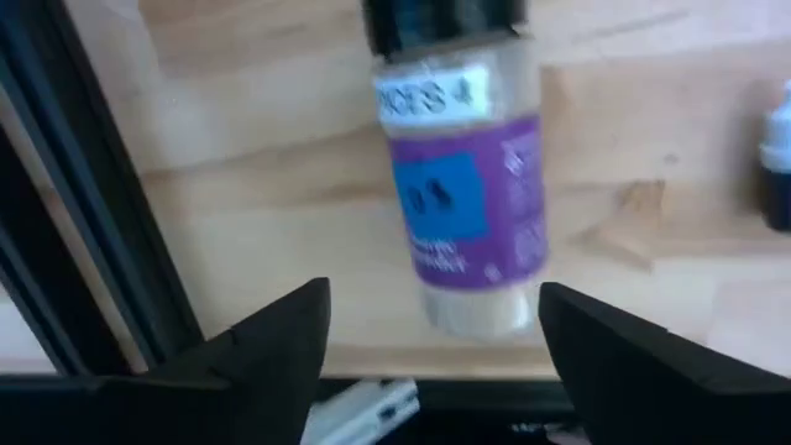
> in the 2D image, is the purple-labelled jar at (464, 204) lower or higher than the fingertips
higher
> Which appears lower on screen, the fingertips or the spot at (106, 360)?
the spot at (106, 360)
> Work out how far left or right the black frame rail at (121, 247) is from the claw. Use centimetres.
left 13.0 cm
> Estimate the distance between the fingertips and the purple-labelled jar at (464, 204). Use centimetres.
approx. 2.6 cm
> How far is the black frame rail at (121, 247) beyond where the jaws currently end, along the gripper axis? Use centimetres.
approx. 6.0 cm
